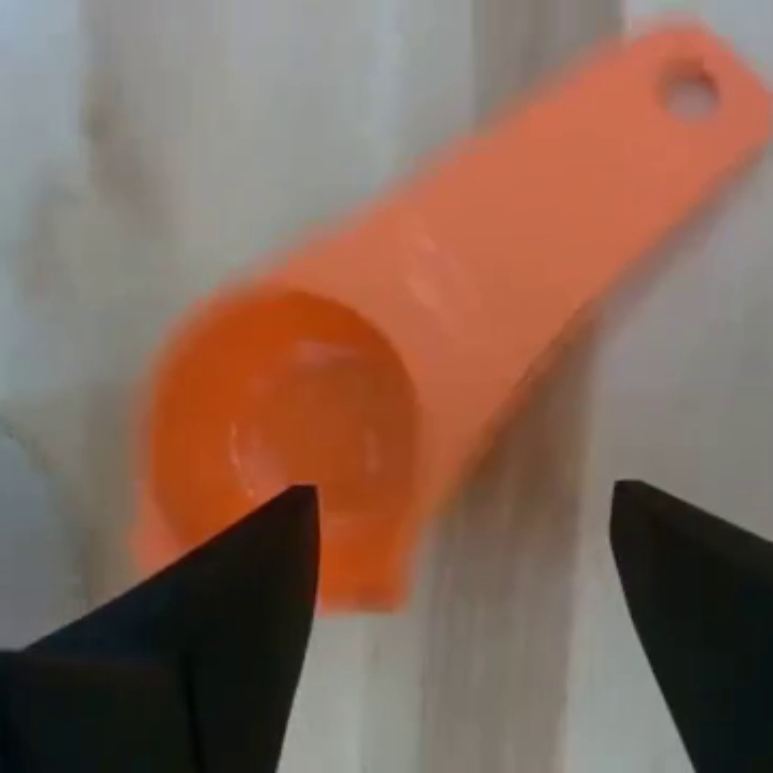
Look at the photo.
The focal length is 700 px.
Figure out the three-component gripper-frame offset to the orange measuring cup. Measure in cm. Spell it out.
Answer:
two centimetres to the left, one centimetre up and four centimetres forward
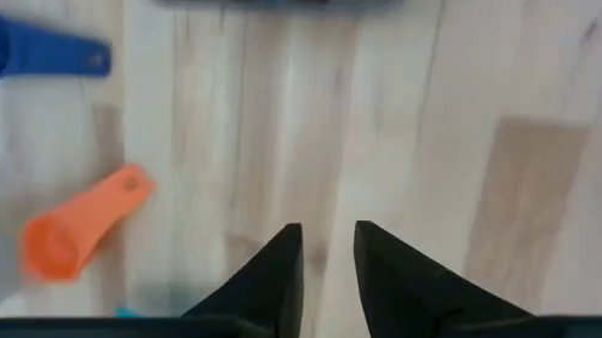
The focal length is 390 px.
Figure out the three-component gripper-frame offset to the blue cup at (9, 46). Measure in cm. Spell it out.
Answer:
twenty-three centimetres to the left, four centimetres up and twenty-two centimetres forward
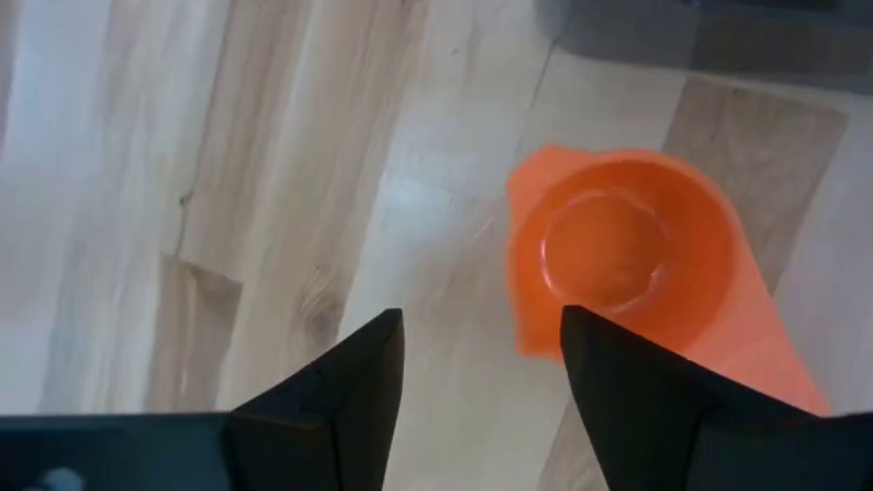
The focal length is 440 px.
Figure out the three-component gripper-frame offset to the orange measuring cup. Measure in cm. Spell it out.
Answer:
five centimetres to the right, one centimetre up and four centimetres forward
